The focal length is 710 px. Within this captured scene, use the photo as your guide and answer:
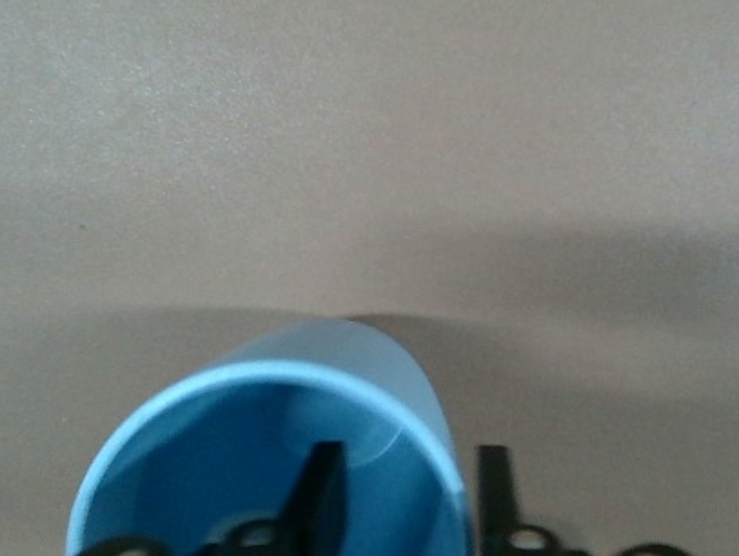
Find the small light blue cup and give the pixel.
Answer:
(276,487)

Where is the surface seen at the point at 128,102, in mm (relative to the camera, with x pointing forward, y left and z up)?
(231, 76, 56)

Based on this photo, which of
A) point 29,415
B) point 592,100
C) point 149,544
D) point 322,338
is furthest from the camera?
point 29,415

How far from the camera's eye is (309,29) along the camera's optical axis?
22.5 centimetres

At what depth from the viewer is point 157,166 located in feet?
0.77

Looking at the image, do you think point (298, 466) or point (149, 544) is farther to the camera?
point (298, 466)

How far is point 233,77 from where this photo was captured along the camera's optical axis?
22.9 cm

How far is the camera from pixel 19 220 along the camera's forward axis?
23.8cm

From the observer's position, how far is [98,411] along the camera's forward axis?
0.806ft

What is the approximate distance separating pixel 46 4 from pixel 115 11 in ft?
0.07

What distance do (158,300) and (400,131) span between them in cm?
9.6

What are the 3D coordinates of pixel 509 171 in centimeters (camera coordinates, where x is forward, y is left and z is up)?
(22.9, -4.7, 3.5)

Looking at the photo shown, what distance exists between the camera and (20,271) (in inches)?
9.46

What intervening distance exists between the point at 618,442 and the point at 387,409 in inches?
5.38

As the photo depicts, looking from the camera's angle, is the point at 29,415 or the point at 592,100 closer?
the point at 592,100

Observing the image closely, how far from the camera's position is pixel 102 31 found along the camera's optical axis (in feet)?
0.75

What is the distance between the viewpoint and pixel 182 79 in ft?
0.75

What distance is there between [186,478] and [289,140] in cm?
10.7
